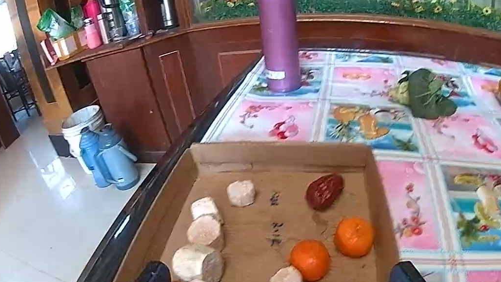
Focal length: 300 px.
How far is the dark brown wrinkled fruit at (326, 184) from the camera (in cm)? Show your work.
Physical size ≈ 4.1 cm
Edge pixels: (310, 207), (336, 173)
Size in the image = √((336 − 310)² + (207 − 173)²) = 43 px
Distance = focal length × physical size / size in the image = 300 × 4.1 / 43 = 28.6 cm
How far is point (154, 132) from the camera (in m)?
1.526
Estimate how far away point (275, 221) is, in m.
0.277
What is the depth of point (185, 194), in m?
0.314
